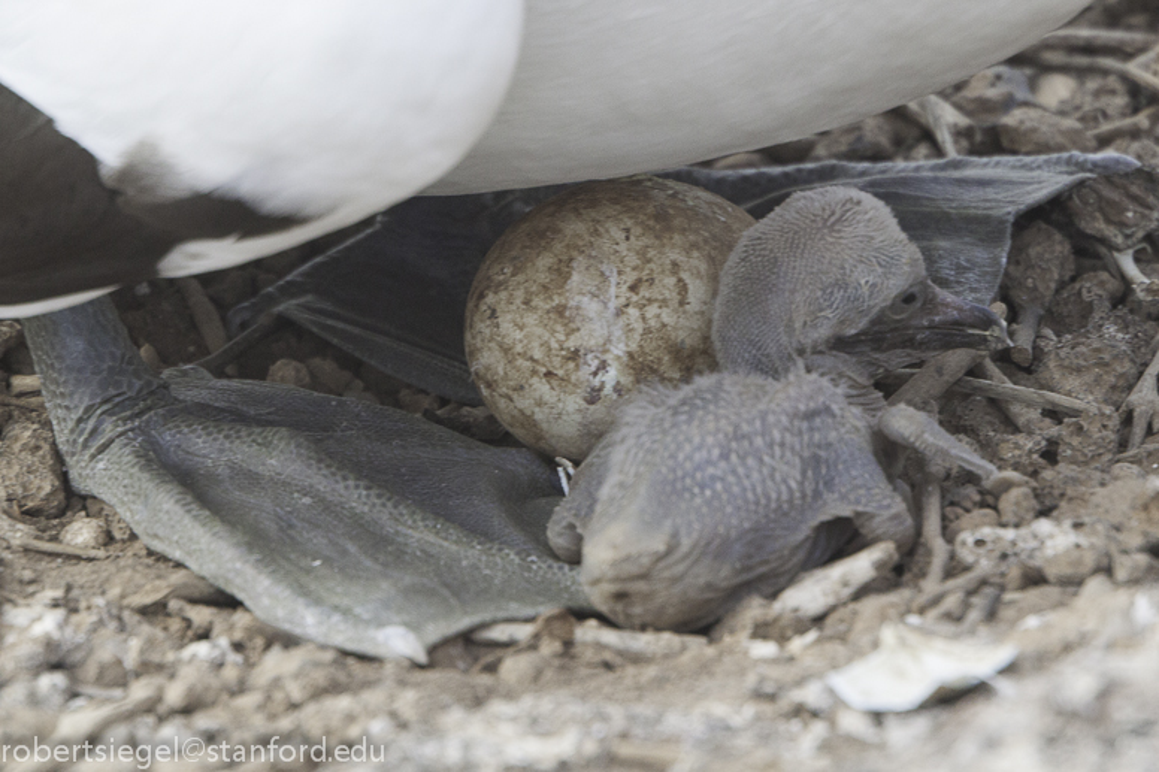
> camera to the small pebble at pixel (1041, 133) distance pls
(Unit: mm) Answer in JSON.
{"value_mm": 421}
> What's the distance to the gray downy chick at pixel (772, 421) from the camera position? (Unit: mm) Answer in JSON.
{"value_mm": 288}
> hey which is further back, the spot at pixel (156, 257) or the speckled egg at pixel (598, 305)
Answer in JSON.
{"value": "speckled egg at pixel (598, 305)"}
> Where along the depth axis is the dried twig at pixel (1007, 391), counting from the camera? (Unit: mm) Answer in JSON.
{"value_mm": 342}
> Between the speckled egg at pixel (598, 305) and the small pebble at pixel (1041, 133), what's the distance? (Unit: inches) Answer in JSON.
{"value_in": 6}
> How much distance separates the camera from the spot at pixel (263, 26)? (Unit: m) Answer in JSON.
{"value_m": 0.25}
